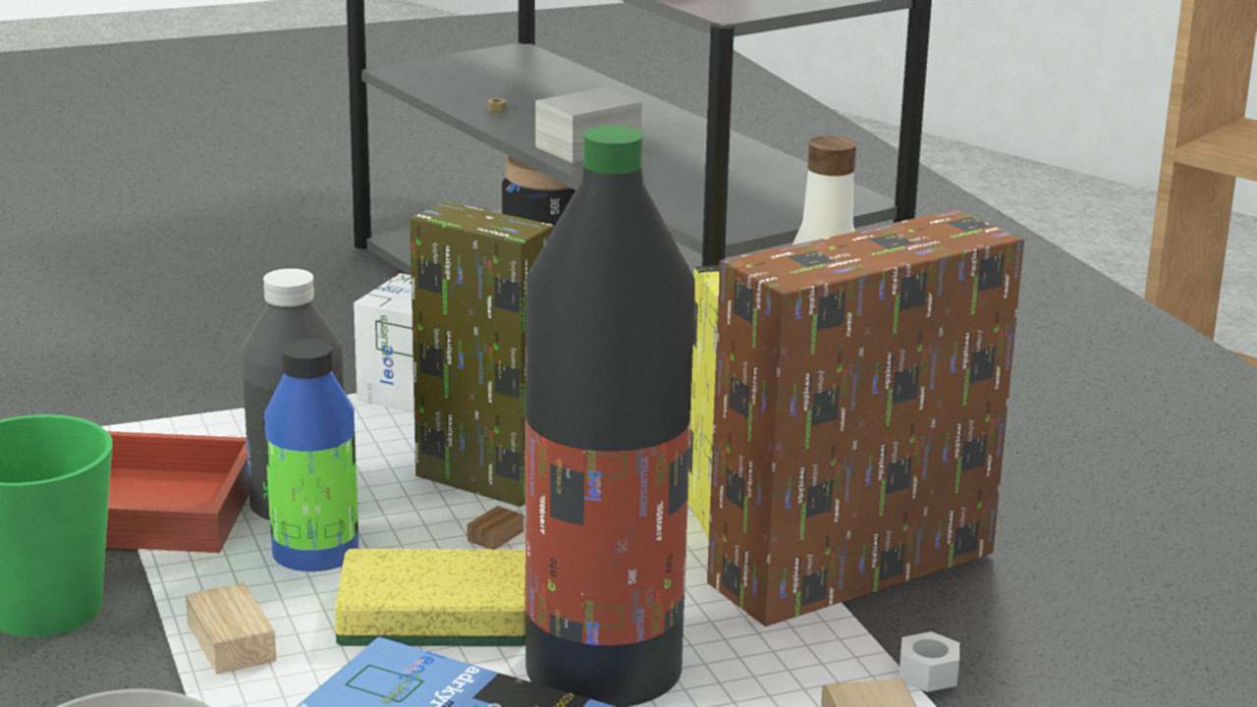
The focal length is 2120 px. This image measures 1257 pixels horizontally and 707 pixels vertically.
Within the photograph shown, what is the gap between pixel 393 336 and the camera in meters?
1.477

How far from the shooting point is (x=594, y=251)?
106.3 cm

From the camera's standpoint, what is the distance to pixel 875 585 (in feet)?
4.173

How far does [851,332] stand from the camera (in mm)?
1188

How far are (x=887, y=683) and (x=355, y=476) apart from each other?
364 mm

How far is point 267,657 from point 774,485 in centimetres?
29.9

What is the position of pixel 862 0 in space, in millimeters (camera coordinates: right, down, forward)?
(152, -228, 1374)

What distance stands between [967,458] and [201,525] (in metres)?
0.467

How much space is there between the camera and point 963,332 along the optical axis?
123.7cm

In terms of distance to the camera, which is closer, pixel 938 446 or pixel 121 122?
pixel 938 446

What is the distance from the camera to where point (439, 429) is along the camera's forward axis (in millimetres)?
1378

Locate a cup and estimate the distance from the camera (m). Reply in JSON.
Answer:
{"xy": [52, 522], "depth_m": 1.178}

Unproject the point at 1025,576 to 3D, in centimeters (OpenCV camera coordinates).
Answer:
(24.3, 13.7, 130.1)

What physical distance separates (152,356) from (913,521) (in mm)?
619

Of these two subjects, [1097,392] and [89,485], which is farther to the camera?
[1097,392]

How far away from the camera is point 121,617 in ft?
4.054

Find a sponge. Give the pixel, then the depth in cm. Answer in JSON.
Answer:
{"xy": [432, 597], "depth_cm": 120.7}

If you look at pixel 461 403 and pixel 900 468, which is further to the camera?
pixel 461 403

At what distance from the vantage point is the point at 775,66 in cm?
495.1
